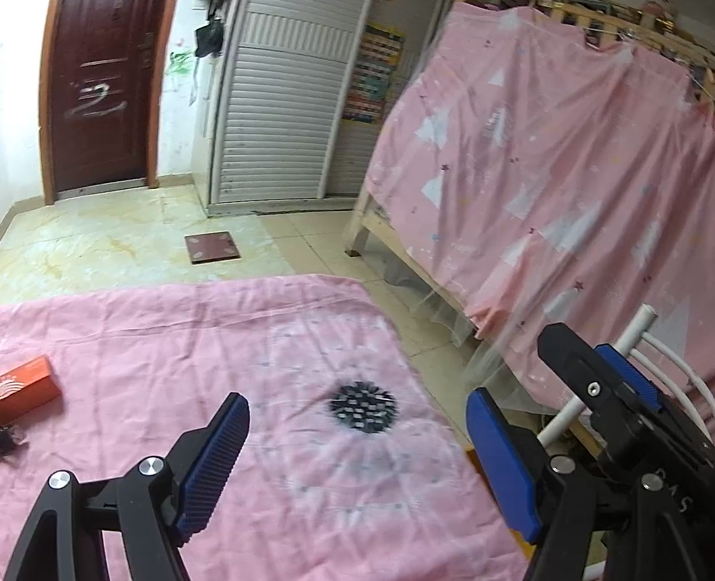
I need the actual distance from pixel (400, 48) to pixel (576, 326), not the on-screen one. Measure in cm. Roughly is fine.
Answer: 199 cm
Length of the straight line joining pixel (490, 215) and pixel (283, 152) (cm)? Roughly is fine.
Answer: 130 cm
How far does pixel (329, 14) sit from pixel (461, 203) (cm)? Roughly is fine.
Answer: 135 cm
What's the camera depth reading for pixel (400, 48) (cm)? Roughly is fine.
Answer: 188 cm
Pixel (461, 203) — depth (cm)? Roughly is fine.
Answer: 134 cm
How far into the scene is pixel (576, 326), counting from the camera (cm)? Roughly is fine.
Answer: 101 cm
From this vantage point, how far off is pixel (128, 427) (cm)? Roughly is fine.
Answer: 19 cm
